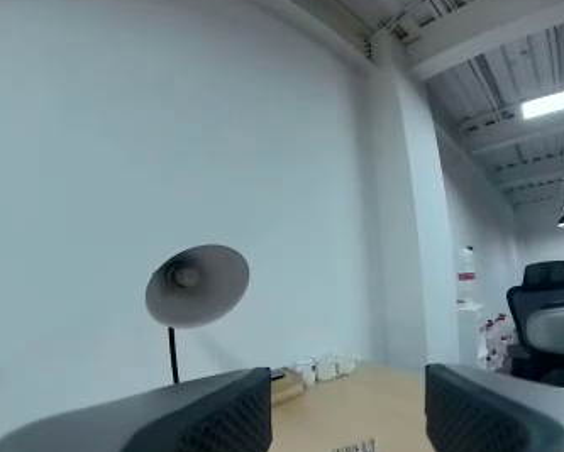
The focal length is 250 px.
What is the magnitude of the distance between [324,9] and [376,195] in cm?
122.9

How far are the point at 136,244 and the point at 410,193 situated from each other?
4.144 ft

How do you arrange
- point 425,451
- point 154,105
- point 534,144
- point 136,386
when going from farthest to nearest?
point 534,144, point 154,105, point 136,386, point 425,451

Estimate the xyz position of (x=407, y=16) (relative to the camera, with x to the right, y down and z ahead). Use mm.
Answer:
(809, -1547, 1406)

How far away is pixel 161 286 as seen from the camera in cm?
35.1

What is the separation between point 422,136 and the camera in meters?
1.479

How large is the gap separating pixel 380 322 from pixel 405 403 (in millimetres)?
677

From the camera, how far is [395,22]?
146.5 cm

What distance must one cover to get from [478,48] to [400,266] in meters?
1.570

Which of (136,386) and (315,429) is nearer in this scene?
(315,429)

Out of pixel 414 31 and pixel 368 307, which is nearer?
pixel 368 307

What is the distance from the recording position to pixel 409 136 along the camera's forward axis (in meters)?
1.353

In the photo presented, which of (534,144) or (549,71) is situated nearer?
(549,71)

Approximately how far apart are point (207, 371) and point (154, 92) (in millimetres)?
934

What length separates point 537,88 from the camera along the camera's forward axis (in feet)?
5.374

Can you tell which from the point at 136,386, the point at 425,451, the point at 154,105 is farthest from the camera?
the point at 154,105

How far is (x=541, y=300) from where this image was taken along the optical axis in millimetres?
911

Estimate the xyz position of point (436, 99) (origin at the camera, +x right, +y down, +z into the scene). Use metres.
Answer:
(1.561, -1.392, 2.234)

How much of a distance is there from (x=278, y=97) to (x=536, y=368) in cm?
193.1

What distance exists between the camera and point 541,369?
2.578 ft

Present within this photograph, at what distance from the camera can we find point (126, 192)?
737 mm

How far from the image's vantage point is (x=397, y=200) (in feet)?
4.369

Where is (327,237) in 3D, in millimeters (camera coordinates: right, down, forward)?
(207, 54, 1161)
